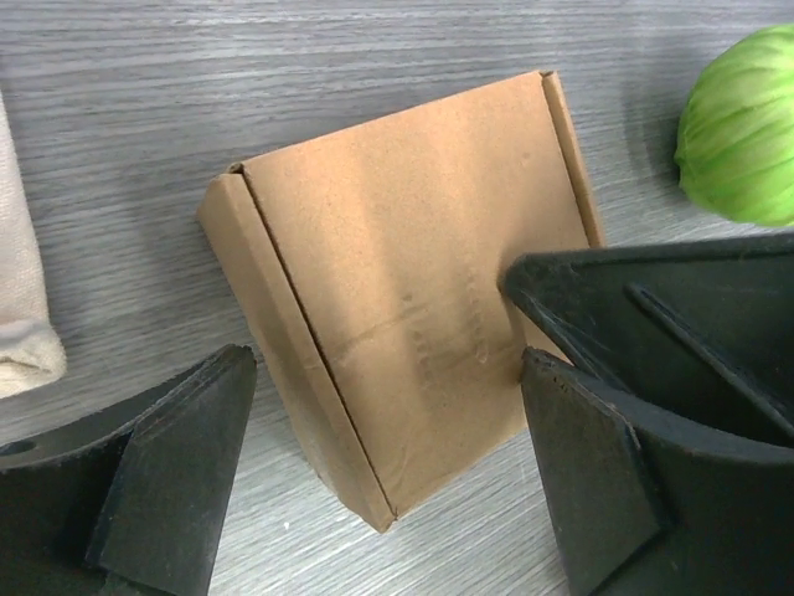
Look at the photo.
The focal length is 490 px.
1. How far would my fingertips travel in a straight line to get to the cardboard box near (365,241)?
Around 0.043 m, I'd say.
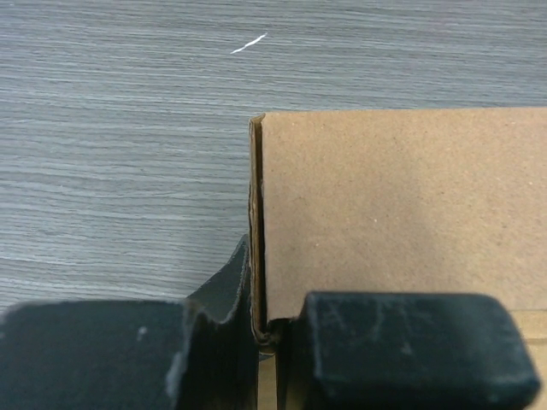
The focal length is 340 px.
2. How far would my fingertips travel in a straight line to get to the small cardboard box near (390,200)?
Around 0.090 m, I'd say.
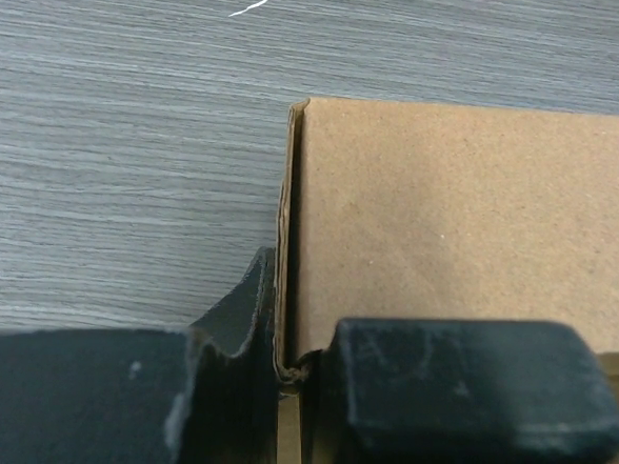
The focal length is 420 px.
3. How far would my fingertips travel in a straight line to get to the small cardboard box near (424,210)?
Around 0.082 m, I'd say.
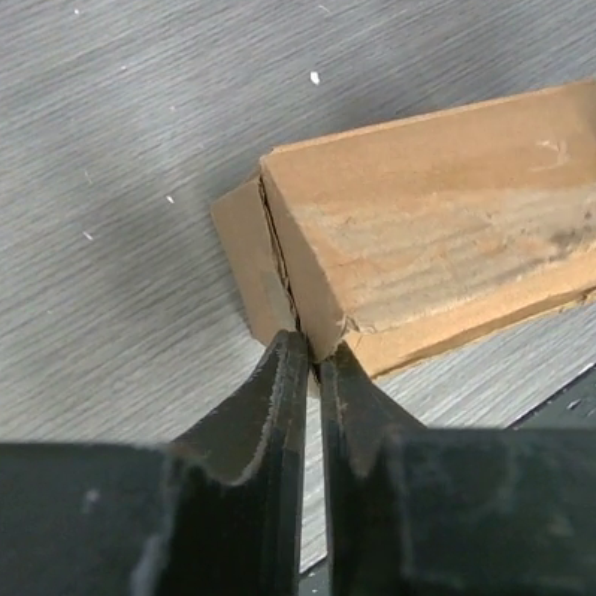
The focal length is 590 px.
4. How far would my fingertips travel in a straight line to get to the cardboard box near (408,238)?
Around 0.040 m, I'd say.
